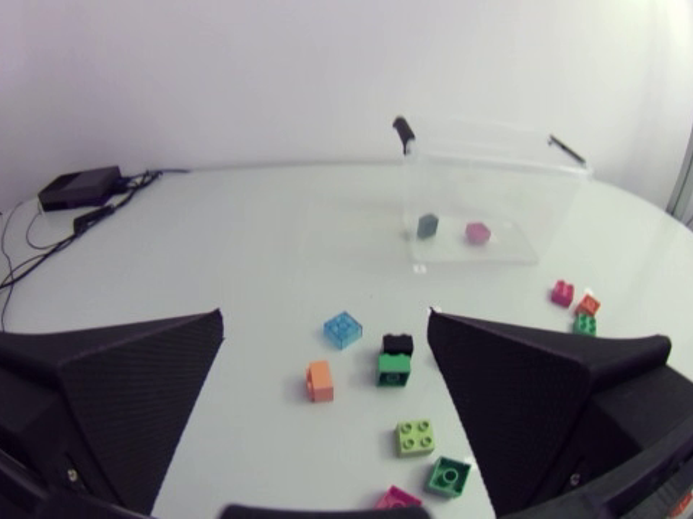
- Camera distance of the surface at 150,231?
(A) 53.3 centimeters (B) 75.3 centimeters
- A
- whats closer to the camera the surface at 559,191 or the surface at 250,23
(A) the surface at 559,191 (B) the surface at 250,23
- A
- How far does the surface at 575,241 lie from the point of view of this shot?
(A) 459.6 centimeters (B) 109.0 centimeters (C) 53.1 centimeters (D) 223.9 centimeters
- C
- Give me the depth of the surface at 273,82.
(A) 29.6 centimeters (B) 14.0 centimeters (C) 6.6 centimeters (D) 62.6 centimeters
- D
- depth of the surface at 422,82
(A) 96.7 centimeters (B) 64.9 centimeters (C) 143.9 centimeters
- B
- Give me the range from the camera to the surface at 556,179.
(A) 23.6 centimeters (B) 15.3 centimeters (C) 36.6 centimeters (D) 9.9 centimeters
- C
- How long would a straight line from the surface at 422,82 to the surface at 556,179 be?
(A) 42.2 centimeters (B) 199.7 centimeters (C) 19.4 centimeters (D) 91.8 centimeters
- A
